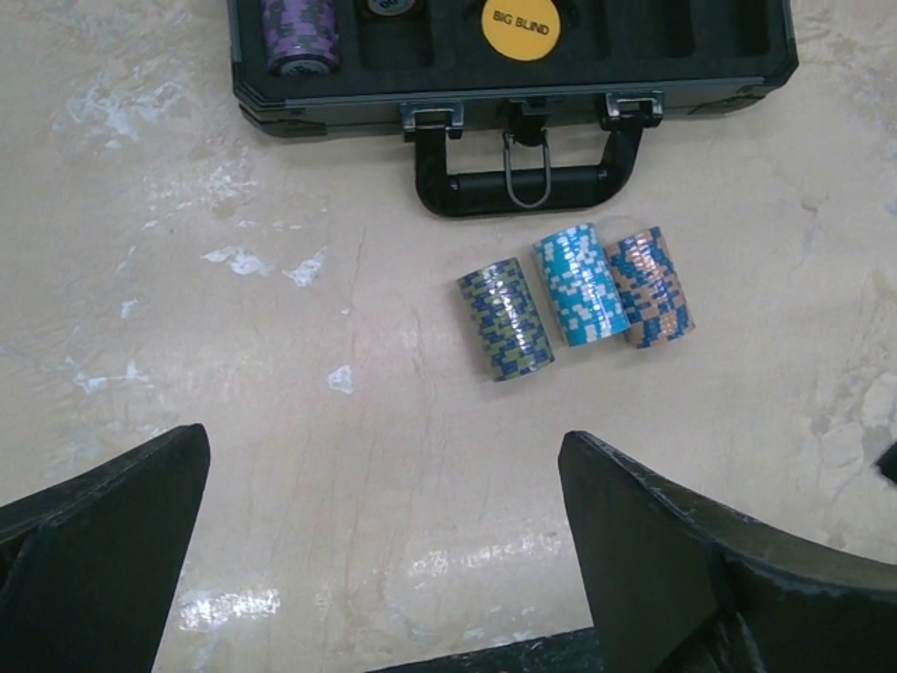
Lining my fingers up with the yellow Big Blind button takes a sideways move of 0.068 metres right.
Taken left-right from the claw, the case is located 0.157 metres right.
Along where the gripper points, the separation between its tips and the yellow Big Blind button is 0.292 metres.
